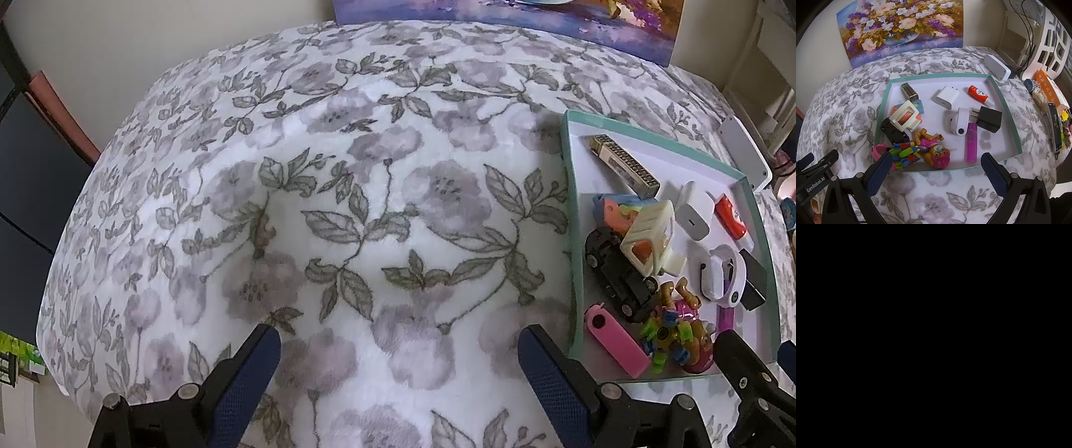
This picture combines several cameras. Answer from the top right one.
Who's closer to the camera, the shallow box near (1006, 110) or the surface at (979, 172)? The surface at (979, 172) is closest.
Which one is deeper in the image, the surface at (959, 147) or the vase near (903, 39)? The farther one is the vase near (903, 39).
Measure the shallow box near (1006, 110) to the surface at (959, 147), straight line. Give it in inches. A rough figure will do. Best guess: 6 inches.
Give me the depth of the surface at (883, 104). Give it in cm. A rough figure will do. Estimated at 22 centimetres.
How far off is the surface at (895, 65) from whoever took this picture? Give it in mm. Looks like 343 millimetres.
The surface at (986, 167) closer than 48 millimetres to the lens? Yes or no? no
